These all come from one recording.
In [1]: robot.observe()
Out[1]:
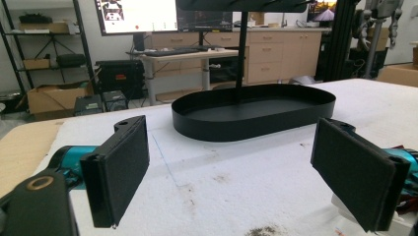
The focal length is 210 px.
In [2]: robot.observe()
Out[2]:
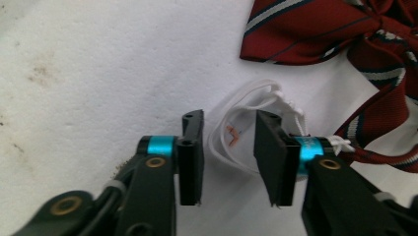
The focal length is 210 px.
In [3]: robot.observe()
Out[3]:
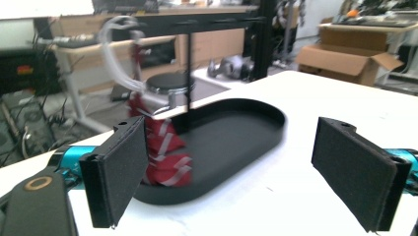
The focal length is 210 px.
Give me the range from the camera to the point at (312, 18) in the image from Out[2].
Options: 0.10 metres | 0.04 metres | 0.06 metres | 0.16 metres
0.10 metres

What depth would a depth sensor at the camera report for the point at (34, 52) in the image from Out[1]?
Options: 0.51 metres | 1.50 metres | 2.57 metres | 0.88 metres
2.57 metres

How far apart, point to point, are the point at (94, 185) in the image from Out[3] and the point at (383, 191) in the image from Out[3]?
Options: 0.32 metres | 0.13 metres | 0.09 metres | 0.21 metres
0.09 metres

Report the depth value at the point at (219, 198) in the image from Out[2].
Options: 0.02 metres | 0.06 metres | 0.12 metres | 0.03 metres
0.12 metres

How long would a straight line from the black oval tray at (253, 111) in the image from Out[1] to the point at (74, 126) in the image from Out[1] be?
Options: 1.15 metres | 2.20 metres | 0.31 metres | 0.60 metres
0.31 metres

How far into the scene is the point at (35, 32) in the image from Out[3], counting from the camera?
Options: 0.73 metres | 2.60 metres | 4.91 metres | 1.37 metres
1.37 metres

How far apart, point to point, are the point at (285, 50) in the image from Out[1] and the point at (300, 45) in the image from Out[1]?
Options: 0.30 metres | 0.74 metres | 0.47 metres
0.30 metres

